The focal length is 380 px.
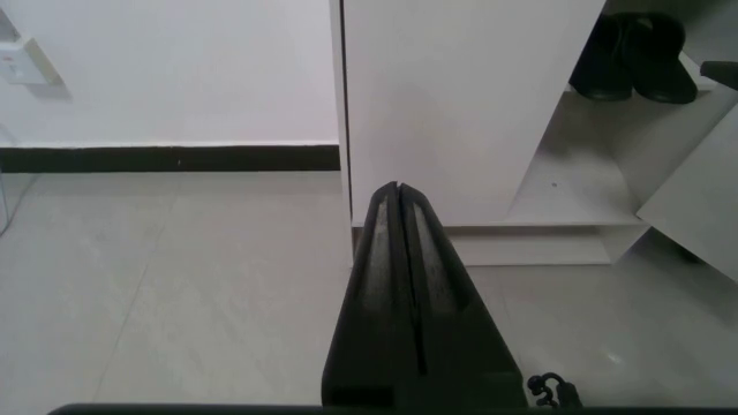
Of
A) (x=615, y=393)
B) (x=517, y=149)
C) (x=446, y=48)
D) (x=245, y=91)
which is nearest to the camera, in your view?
(x=446, y=48)

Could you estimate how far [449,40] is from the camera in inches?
15.65

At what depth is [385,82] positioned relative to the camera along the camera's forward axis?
43.2 cm

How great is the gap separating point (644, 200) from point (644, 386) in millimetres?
320

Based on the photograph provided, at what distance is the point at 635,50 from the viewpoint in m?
0.536

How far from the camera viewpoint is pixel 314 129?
815mm

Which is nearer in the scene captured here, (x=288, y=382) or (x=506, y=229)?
(x=288, y=382)

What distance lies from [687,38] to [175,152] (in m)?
0.964

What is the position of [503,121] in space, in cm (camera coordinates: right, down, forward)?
(17.7, -11.9, 47.9)

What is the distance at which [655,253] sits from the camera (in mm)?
782

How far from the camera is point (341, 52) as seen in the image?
39.7 centimetres

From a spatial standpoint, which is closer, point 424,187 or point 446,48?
point 446,48

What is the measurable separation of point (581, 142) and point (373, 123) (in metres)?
0.510

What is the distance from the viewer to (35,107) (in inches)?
29.84

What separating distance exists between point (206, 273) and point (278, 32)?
473mm

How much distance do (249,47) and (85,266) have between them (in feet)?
1.767

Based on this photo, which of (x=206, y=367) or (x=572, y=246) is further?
(x=572, y=246)

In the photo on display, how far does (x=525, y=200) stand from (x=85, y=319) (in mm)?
828

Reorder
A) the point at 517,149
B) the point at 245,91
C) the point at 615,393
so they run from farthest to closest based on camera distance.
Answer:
the point at 245,91 > the point at 615,393 > the point at 517,149

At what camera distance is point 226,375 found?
24.57 inches

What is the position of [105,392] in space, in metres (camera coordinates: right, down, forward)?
(-0.426, 0.292, 0.605)

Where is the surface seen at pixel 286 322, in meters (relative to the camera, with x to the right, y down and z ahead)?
(-0.144, 0.197, 0.679)

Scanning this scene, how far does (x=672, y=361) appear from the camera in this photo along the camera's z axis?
654mm
